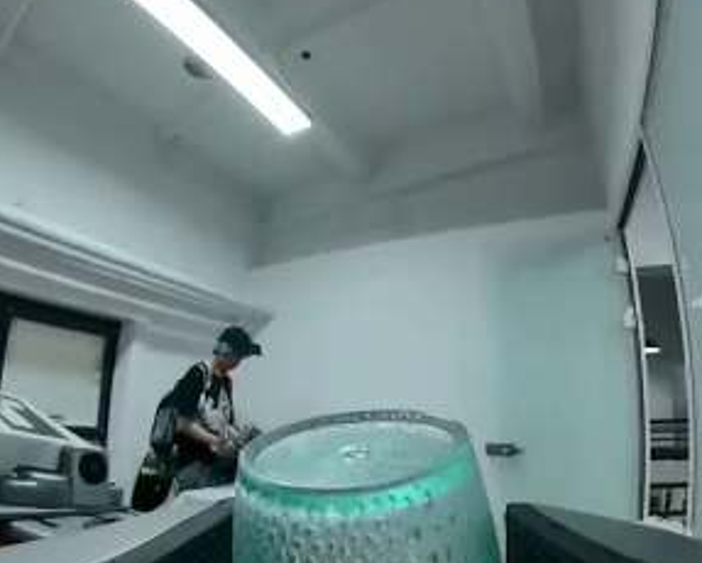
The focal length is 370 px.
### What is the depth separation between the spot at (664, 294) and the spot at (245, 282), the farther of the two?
by 1.67m

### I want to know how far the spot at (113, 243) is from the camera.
2.52m or so.

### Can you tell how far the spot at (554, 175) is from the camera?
Roughly 2.38m from the viewpoint.

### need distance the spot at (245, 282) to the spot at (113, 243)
Approximately 1.32m.

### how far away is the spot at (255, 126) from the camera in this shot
Approximately 2.93m.

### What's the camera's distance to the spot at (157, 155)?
Roughly 2.87m from the viewpoint.

